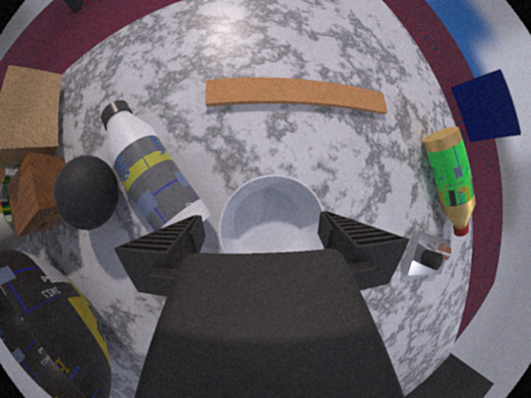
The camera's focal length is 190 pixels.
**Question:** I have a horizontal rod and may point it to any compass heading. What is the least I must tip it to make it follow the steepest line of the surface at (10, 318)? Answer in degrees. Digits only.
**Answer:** 78

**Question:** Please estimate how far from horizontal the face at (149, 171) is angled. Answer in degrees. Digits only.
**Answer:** 23

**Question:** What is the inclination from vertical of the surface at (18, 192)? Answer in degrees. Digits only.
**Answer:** 90

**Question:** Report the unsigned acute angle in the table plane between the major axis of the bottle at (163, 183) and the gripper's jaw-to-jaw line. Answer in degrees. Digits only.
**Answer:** 55

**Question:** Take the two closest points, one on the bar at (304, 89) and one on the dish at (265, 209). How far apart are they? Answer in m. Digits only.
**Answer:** 0.075

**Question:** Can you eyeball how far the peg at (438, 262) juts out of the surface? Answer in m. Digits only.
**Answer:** 0.026

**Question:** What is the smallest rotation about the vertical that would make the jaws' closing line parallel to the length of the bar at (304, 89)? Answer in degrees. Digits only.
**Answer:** 3

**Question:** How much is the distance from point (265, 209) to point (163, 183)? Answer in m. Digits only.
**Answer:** 0.089

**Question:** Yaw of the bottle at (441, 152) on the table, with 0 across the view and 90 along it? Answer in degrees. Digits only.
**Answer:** 61

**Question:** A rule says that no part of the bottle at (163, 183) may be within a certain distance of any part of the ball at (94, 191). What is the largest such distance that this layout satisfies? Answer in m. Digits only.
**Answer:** 0.005

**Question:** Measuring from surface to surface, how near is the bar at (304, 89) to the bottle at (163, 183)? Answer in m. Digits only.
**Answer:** 0.052

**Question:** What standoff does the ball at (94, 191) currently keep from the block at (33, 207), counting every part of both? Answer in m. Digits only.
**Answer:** 0.021

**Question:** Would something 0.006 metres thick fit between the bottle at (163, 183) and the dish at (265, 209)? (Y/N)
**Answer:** Y.

